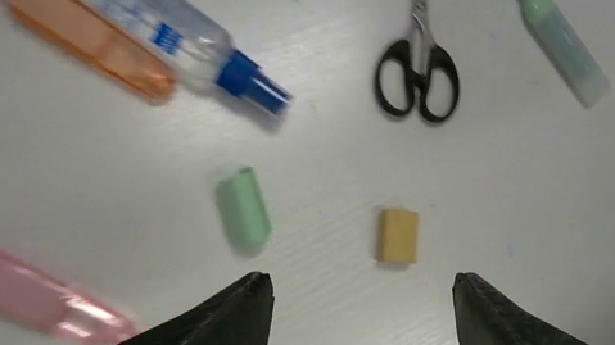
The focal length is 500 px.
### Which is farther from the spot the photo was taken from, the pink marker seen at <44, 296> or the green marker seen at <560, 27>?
The green marker

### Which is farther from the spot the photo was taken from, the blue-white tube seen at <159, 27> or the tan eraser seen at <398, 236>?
The tan eraser

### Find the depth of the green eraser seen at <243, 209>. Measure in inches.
10.8 in

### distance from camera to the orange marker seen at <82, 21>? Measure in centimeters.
25.9 cm

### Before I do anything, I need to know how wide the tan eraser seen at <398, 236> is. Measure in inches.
0.9 in

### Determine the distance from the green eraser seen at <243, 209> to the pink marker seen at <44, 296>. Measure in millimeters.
106 mm

